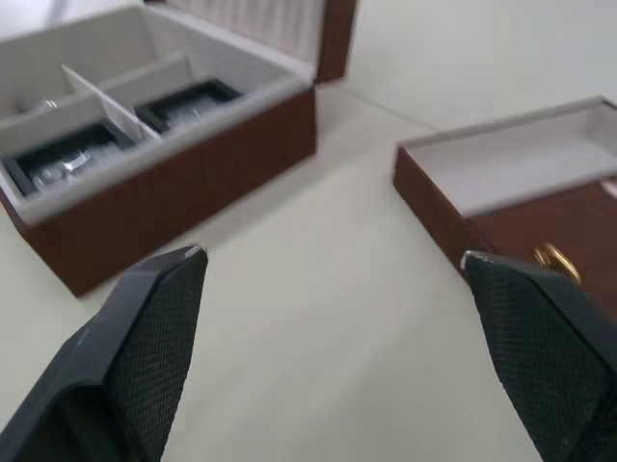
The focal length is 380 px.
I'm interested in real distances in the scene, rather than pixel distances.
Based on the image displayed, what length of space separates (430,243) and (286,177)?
0.103 metres

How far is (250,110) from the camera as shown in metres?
0.205

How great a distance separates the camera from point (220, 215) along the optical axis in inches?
9.02

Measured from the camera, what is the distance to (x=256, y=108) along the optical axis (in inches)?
8.16

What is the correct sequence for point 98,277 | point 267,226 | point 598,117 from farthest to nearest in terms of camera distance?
point 598,117 > point 267,226 > point 98,277

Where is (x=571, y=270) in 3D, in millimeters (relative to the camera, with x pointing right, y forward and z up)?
(109, 154, -17)

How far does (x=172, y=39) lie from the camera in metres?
0.324

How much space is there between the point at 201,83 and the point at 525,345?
11.52 inches

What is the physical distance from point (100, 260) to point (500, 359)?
0.174m

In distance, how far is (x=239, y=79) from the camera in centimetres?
27.3

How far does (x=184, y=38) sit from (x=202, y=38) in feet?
0.095

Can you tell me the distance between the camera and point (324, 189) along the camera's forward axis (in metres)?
0.246

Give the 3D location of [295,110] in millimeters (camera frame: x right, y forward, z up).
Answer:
(-7, 225, 72)

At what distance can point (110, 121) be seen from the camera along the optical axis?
28.1 centimetres

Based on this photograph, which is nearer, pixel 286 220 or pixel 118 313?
pixel 118 313

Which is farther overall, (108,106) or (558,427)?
(108,106)

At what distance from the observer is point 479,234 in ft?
0.572

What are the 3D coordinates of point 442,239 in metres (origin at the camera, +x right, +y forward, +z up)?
(0.072, 0.201, -0.005)

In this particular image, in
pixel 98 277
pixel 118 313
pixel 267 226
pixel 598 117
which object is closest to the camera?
pixel 118 313

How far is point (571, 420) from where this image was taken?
63mm

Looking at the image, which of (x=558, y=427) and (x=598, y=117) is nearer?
(x=558, y=427)

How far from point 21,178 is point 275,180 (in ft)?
0.511
